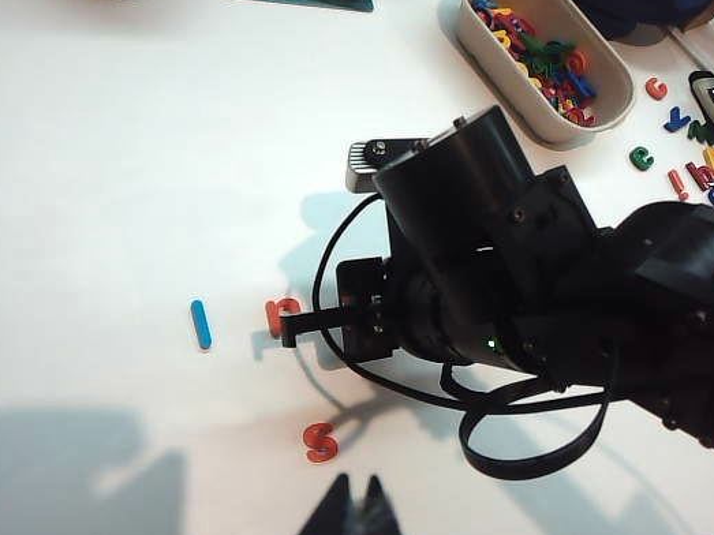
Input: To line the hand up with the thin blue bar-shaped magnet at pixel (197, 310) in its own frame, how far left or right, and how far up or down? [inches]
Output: 5.3 in left, then 5.8 in down
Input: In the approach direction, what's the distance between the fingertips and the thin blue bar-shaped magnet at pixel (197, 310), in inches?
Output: 10.4 in
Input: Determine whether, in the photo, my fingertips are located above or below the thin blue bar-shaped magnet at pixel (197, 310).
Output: below
